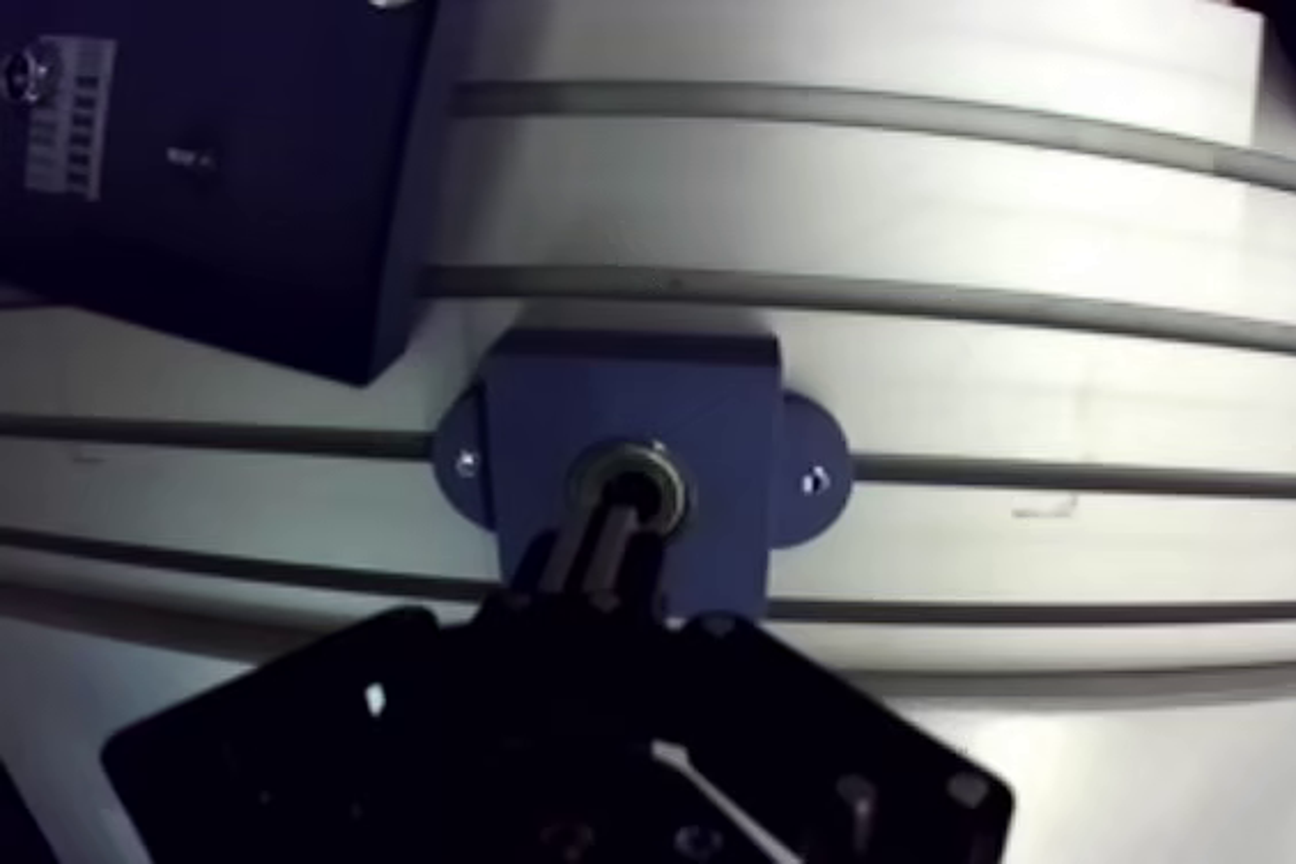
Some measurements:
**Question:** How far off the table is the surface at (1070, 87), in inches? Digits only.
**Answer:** 0.0

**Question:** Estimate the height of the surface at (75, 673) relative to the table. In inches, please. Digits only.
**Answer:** 0.6

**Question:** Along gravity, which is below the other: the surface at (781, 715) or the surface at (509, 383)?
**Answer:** surface at (509, 383)

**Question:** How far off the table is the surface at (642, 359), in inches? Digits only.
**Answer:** 0.9

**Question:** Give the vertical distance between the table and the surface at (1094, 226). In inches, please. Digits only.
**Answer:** 0.0

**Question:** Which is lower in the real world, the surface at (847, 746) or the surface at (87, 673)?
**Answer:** surface at (87, 673)

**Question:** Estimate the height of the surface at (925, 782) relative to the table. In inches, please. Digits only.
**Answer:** 6.1

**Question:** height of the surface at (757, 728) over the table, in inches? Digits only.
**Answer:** 5.5

